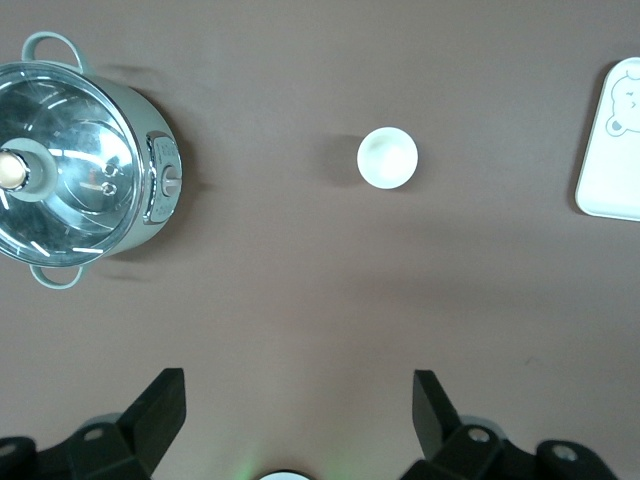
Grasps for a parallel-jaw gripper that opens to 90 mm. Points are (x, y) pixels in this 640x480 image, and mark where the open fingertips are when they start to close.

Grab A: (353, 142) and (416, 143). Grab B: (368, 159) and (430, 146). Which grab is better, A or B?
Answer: A

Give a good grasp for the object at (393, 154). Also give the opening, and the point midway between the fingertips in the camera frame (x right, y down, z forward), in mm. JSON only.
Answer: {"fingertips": [[381, 124], [386, 191]], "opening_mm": 90, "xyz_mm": [83, -117, 531]}

